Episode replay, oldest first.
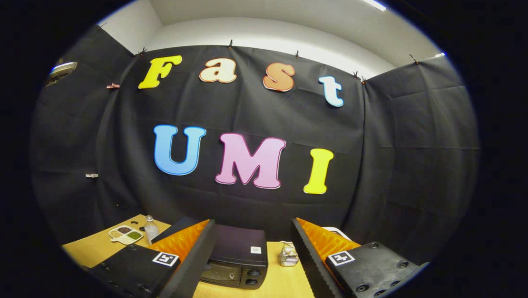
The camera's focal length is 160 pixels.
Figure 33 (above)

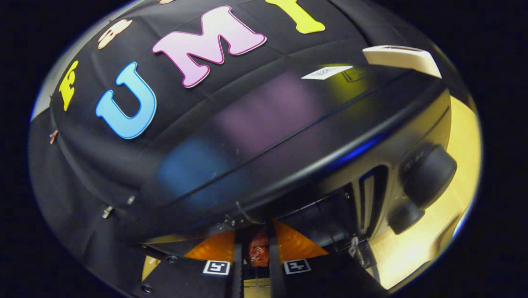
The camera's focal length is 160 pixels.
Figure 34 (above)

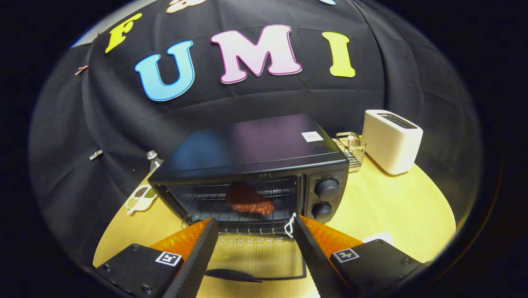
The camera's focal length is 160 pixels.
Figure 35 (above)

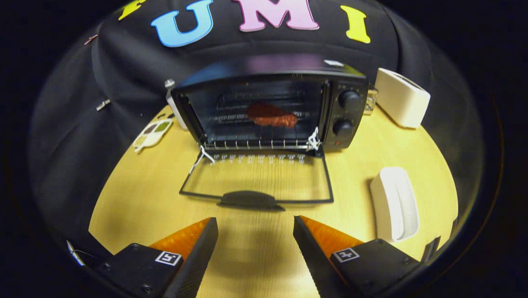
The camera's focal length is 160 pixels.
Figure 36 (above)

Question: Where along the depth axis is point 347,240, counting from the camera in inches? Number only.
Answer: 3.3

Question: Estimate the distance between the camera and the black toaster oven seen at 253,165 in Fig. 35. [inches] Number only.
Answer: 8.1

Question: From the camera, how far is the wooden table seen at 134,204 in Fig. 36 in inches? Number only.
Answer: 10.5

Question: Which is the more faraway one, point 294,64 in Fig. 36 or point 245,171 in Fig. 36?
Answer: point 245,171 in Fig. 36

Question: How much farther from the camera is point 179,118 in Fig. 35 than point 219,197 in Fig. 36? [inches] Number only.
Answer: 15.9

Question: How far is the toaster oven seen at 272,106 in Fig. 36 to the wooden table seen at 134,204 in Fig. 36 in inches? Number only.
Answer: 16.9

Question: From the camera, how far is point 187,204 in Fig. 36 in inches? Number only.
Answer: 10.3

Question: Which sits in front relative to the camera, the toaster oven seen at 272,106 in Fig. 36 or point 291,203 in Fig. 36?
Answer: point 291,203 in Fig. 36

